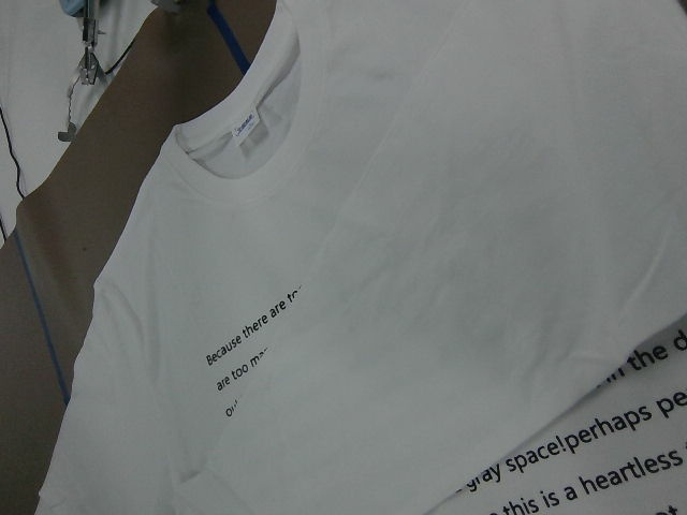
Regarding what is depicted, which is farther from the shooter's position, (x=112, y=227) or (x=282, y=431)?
(x=112, y=227)

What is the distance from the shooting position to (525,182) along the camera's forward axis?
279mm

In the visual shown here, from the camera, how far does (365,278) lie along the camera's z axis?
1.107ft

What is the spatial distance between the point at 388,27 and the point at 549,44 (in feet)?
0.357

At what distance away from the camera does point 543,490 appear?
0.887ft

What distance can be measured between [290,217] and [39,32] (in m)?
0.721

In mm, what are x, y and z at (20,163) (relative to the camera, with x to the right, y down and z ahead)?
(-548, -156, 837)

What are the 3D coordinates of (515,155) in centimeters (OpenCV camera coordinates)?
(9.7, -5.8, 28.3)

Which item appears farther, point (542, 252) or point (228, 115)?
point (228, 115)

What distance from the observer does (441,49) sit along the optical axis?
310 mm

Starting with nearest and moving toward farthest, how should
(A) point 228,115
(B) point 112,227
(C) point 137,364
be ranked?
(A) point 228,115, (C) point 137,364, (B) point 112,227

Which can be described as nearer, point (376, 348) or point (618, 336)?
point (618, 336)

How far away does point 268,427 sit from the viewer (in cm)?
38.2

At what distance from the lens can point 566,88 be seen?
0.267 m

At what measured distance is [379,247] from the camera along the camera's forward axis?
13.06 inches

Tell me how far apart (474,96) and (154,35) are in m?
0.332

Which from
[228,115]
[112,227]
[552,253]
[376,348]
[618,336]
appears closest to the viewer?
[618,336]

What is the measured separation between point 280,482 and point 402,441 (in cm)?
11.3

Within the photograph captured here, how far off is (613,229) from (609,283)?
2.8 cm

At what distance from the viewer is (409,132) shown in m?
0.321

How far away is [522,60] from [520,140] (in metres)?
0.045

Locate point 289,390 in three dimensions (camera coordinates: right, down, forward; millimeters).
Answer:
(-42, 100, 372)

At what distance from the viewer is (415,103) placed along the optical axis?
0.319m
